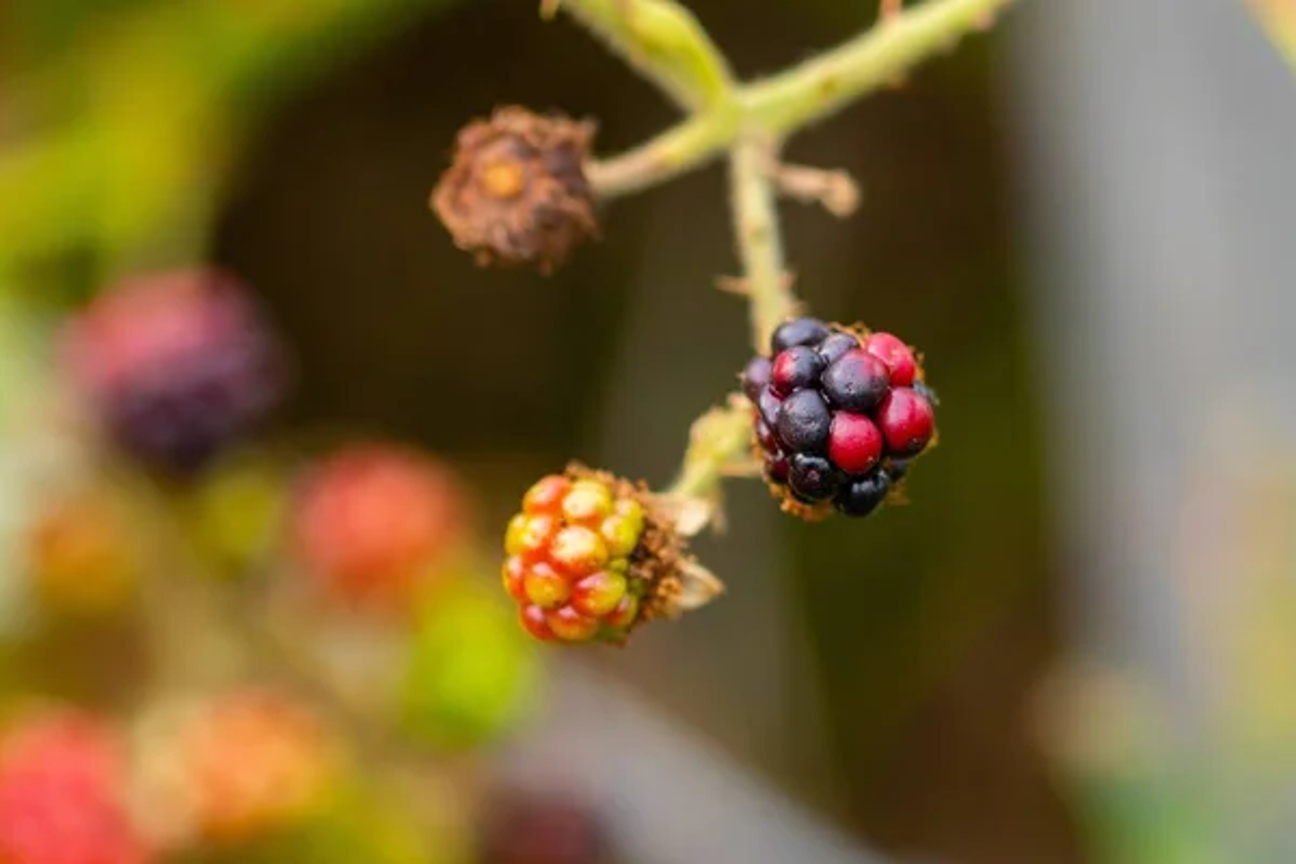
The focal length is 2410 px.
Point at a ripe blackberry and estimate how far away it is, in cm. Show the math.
Position in the image: (176, 366)
Endpoints: (65, 340), (281, 392)
Apparent span = √((281 − 65)² + (392 − 340)²) = 222 px
Real span ≈ 2.2 cm
Distance = focal length × real span / apparent span = 2410 × 2.2 / 222 = 23.9 cm
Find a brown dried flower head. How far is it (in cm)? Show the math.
Position in the image: (519, 189)
Endpoints: (478, 260), (562, 117)
Apparent span = √((562 − 478)² + (260 − 117)²) = 166 px
Real span ≈ 1.1 cm
Distance = focal length × real span / apparent span = 2410 × 1.1 / 166 = 16.0 cm
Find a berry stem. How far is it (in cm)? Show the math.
Position in the image: (759, 236)
Endpoints: (748, 135), (763, 346)
Apparent span = √((763 − 748)² + (346 − 135)²) = 212 px
Real span ≈ 1.5 cm
Distance = focal length × real span / apparent span = 2410 × 1.5 / 212 = 17.1 cm
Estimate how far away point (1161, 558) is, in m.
0.31
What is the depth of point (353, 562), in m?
0.25
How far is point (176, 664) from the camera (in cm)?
25.1
